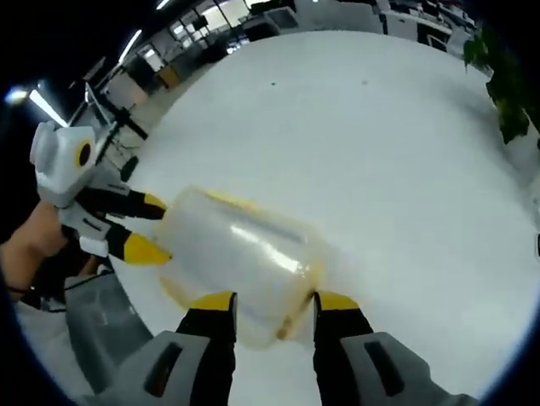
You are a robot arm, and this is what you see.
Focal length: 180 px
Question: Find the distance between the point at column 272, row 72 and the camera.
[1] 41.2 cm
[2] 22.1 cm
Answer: 1

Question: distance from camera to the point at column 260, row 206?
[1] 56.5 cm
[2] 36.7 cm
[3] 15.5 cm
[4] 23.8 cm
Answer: 4

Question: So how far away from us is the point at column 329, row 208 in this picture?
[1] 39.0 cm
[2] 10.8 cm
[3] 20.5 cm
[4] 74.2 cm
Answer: 3

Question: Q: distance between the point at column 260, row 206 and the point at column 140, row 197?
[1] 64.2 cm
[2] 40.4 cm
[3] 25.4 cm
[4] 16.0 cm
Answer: 4

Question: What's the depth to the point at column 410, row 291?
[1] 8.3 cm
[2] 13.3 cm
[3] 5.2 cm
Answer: 2

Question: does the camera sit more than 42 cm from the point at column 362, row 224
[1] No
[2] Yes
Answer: 1

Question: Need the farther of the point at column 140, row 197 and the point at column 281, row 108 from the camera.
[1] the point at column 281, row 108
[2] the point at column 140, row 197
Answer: 1

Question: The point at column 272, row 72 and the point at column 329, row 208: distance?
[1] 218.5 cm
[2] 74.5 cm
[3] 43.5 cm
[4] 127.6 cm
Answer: 3

